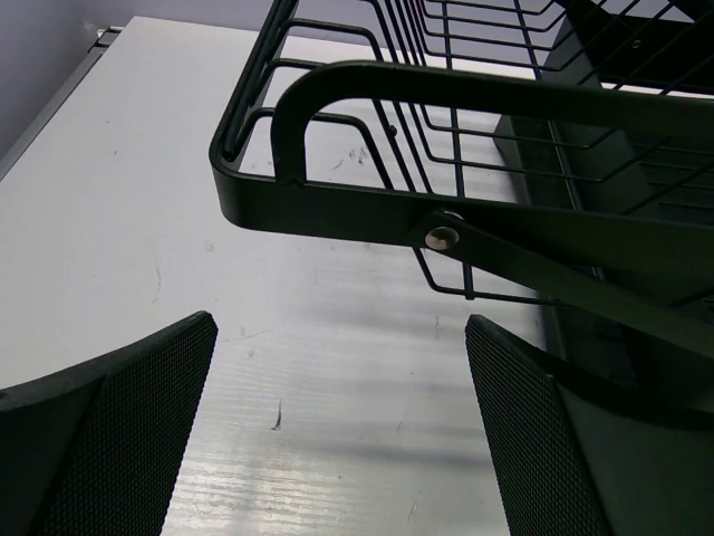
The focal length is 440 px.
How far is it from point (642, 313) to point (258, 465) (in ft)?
0.581

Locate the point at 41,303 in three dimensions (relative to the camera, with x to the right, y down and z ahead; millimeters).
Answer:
(-182, 19, 251)

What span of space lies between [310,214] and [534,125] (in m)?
0.257

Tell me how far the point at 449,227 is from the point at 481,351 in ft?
0.165

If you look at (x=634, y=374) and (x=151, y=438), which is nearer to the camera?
(x=151, y=438)

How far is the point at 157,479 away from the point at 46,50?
45.1 centimetres

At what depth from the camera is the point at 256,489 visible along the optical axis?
0.673 ft

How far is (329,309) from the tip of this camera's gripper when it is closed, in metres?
0.117

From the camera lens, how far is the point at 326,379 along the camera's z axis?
0.788ft

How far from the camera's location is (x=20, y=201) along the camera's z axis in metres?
0.293

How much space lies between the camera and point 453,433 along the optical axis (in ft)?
0.750

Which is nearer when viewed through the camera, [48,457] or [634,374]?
[48,457]

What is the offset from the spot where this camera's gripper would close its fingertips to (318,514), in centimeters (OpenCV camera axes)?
(-1.1, 9.5, 5.2)

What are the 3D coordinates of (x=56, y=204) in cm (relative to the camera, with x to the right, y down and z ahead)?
(-20.3, -4.5, 29.3)

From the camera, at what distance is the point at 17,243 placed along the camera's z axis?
10.74 inches

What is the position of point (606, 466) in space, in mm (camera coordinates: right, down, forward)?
(39, 30, 67)

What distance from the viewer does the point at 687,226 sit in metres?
0.099

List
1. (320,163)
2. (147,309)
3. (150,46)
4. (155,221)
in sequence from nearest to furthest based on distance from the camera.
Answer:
(147,309) < (155,221) < (320,163) < (150,46)

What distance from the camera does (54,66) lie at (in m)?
0.405

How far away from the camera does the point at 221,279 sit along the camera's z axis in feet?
0.890

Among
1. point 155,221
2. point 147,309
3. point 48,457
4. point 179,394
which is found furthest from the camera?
point 155,221

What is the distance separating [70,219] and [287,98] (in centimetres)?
27.2

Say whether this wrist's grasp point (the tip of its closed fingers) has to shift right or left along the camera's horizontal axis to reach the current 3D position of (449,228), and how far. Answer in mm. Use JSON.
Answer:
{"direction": "right", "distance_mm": 27}

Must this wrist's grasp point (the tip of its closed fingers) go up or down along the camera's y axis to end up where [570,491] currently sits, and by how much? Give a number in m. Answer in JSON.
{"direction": "down", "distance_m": 0.022}

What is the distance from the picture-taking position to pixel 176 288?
26.5 cm

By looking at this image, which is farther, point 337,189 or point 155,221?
point 155,221
